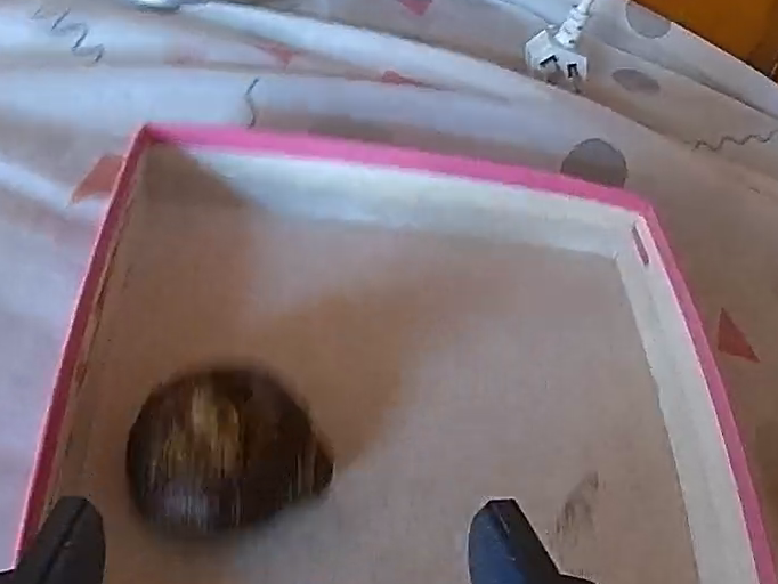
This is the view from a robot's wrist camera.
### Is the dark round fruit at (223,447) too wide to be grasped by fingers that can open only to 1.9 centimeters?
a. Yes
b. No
a. Yes

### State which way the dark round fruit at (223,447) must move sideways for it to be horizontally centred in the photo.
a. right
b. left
a. right

